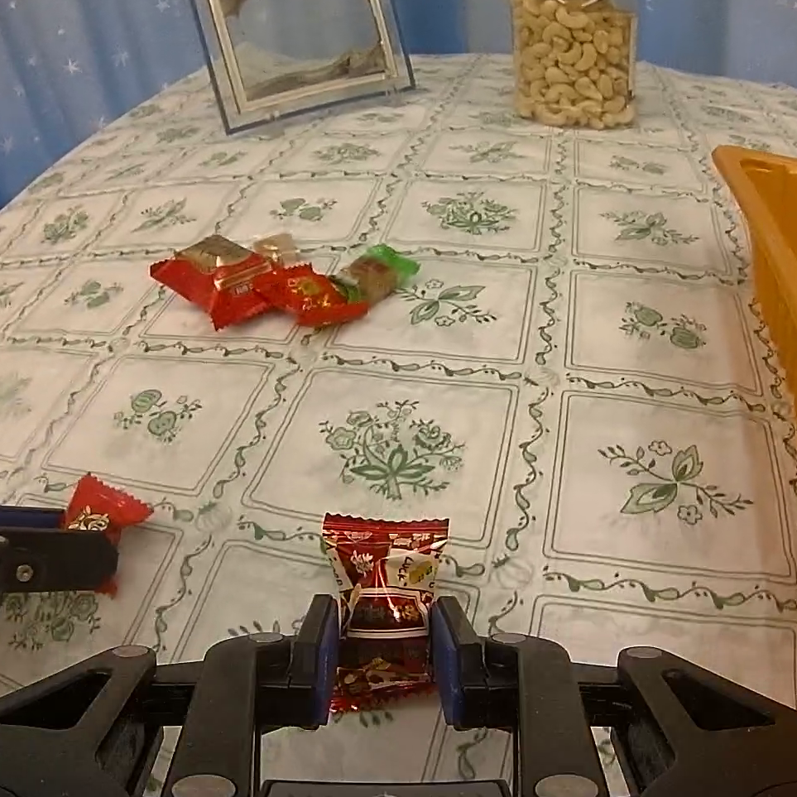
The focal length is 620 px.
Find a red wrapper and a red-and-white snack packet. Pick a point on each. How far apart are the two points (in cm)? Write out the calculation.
Red wrapper: pixel (213, 273), depth ≈ 26.6 cm
Red-and-white snack packet: pixel (383, 564), depth ≈ 14.5 cm
Gap across the image ≈ 13.5 cm
Depth gap = 26.6 − 14.5 = 12.1 cm
Distance = √(gap across the image² + depth gap²) = √(13.5² + 12.1²) = 18.1 cm
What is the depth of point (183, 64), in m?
0.732
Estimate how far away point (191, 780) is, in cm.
5.8
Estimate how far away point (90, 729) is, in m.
0.064
